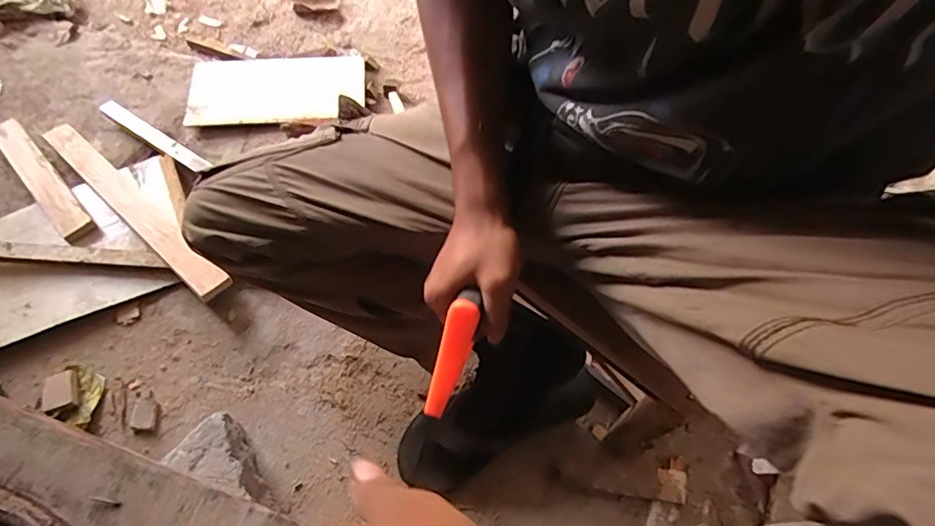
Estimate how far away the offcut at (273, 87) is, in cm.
103.6
